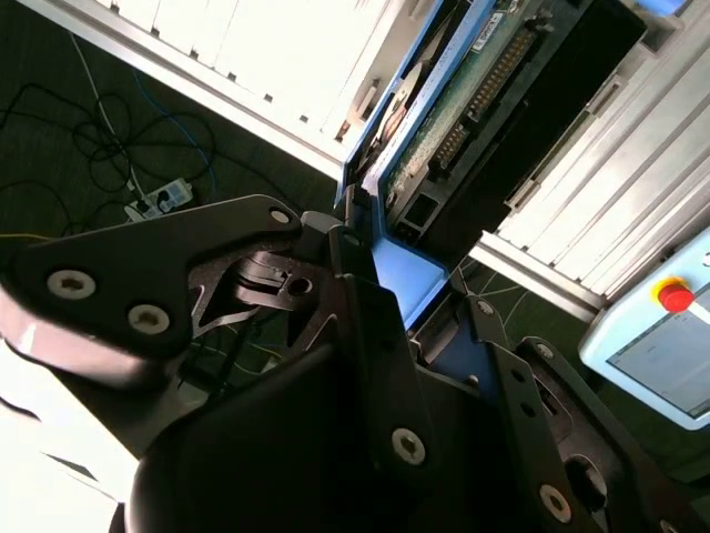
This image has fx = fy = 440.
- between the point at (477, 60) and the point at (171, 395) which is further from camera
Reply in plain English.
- Between the point at (477, 60) and the point at (171, 395), the greater distance from the camera belongs to the point at (477, 60).
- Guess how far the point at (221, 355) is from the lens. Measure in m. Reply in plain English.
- Relative to the camera, the point at (221, 355) sits at a depth of 1.714 m.
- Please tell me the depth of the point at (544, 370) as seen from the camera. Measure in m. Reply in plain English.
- The distance from the camera to the point at (544, 370) is 0.116 m.
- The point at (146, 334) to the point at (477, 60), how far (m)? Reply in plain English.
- The Euclidean distance from the point at (146, 334) to the point at (477, 60) measures 0.111 m.
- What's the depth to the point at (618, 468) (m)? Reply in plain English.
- The point at (618, 468) lies at roughly 0.094 m from the camera.
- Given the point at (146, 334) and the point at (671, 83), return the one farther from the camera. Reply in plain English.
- Between the point at (146, 334) and the point at (671, 83), the object deeper in the scene is the point at (671, 83).
